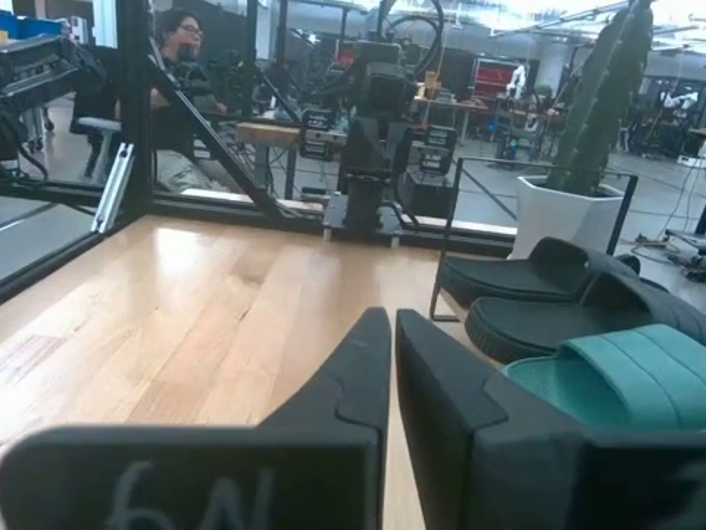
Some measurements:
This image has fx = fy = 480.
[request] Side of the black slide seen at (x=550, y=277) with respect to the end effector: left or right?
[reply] Right.
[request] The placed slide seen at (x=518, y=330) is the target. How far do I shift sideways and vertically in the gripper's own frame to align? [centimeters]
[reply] 12.3 centimeters right, 12.7 centimeters down.
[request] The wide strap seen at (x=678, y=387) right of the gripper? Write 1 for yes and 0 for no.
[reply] 1
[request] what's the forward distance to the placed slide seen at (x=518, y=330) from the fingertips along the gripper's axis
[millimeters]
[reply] 237 millimeters.
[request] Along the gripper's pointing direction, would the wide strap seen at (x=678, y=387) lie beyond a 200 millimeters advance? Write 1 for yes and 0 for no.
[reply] 0
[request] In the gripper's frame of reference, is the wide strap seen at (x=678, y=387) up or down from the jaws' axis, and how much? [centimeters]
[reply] 10.0 centimeters down.
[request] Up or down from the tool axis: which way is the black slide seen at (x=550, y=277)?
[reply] Down.
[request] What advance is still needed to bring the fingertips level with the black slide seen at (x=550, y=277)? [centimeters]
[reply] 35.6 centimeters.
